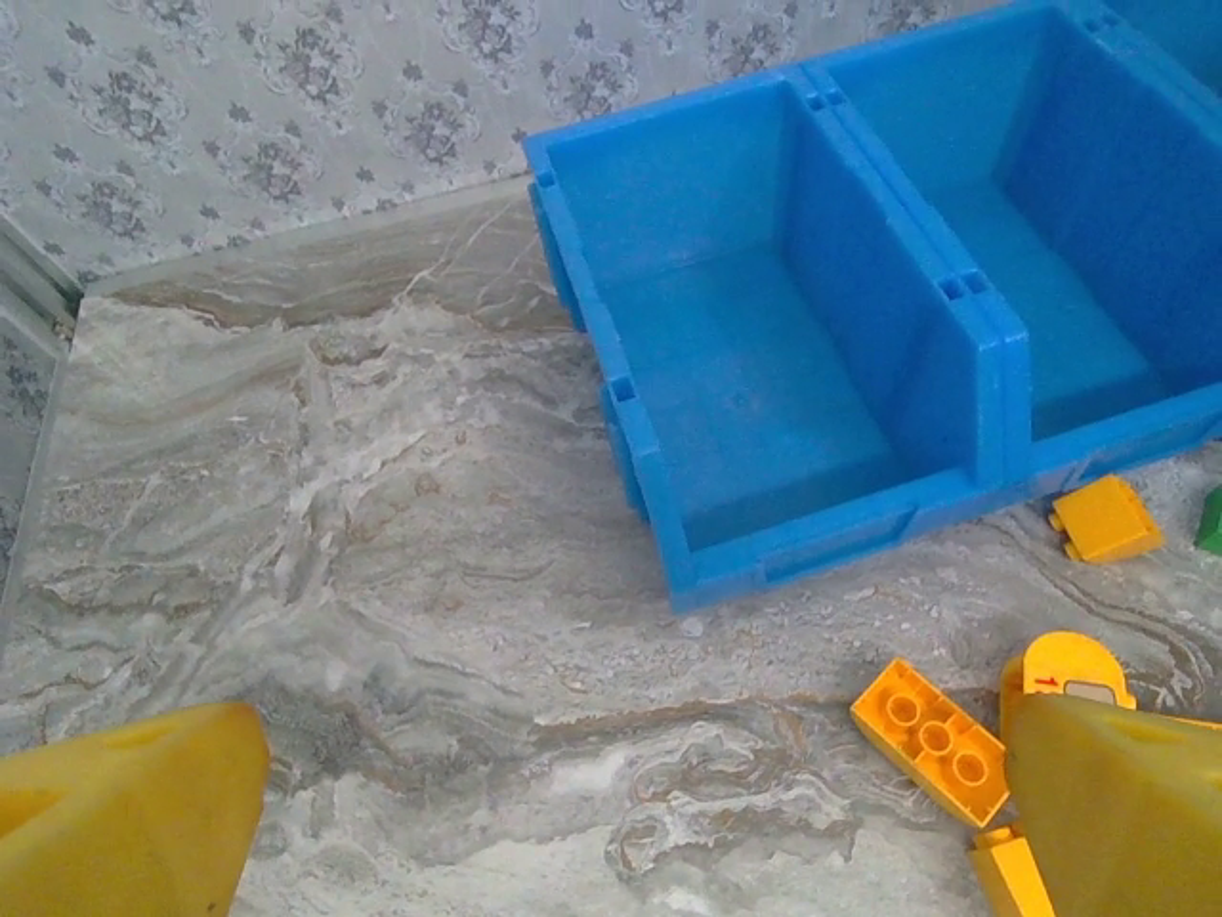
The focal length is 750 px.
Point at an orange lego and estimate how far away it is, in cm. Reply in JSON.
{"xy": [909, 721], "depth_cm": 31.3}
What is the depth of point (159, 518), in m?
0.43
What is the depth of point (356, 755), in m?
0.35
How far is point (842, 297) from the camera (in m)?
0.40
